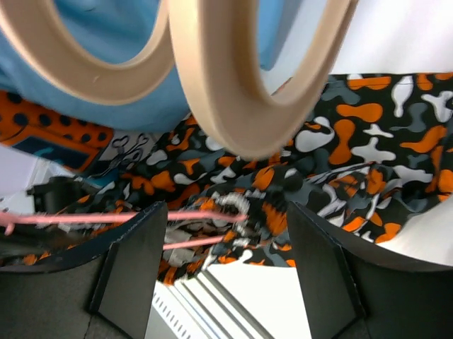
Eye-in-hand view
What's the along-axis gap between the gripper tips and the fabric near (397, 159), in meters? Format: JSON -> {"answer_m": 0.142}
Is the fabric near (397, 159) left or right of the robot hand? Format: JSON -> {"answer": "right"}
